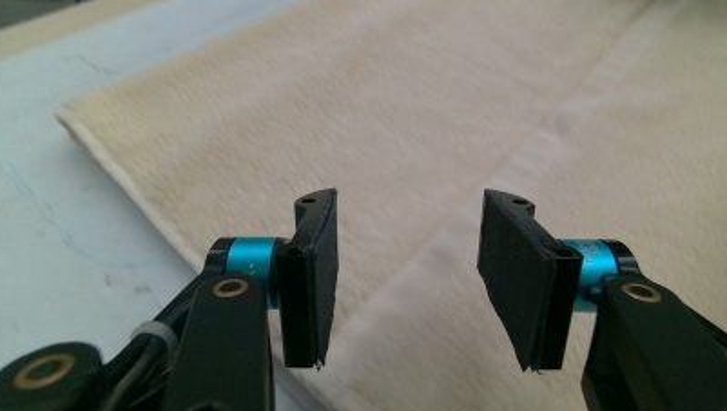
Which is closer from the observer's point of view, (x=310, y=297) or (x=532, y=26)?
(x=310, y=297)

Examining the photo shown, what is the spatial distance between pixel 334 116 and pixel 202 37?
12.7 cm

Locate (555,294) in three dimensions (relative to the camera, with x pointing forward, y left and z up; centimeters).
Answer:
(7.2, -3.5, -1.6)

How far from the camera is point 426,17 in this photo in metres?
0.280

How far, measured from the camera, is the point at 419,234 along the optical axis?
0.164m

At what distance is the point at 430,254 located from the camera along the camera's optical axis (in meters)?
0.158

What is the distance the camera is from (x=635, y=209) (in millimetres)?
171

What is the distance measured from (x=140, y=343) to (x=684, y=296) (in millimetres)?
175

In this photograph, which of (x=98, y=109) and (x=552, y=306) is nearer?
(x=552, y=306)

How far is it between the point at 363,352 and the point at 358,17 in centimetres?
23.2

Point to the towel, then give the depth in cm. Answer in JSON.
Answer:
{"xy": [441, 102], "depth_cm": 21.9}

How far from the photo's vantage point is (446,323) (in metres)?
0.140

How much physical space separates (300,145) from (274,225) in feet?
0.163

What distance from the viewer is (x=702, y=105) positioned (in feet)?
0.711

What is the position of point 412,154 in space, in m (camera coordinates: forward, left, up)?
(0.193, -0.024, 0.025)

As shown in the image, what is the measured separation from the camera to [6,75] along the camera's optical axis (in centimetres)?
23.9

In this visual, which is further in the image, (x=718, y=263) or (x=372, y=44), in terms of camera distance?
(x=372, y=44)

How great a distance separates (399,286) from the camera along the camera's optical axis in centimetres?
14.9
